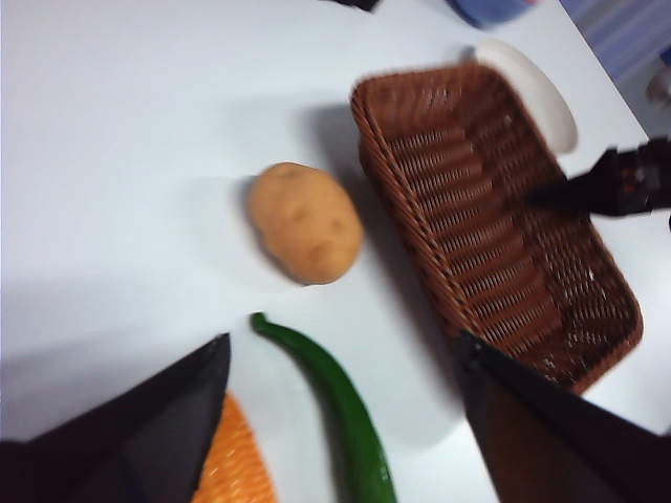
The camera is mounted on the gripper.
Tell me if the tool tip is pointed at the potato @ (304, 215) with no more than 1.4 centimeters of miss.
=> No
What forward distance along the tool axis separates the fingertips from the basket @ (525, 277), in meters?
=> 0.302 meters
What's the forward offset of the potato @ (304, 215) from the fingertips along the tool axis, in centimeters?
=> 18.2 centimeters
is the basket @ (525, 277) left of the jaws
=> No
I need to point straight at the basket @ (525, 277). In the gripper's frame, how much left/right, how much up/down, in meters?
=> Right: 0.173 meters, then down: 0.109 meters
